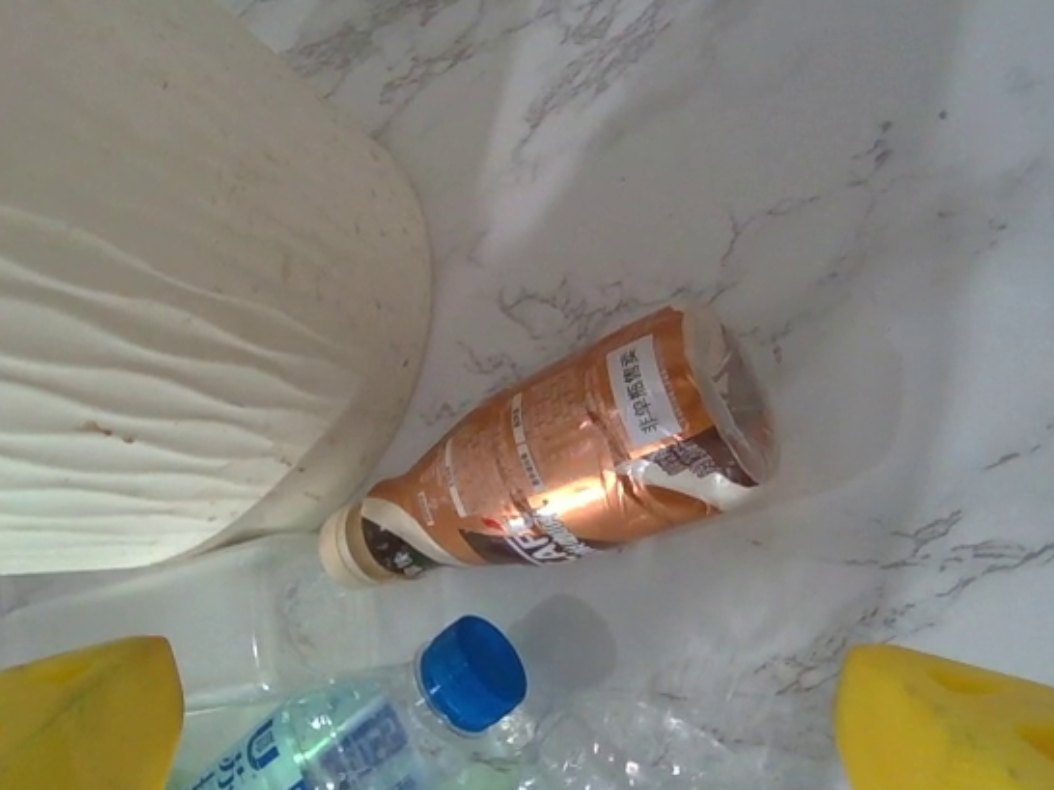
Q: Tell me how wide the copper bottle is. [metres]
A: 0.055 meters
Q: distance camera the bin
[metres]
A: 0.200 meters
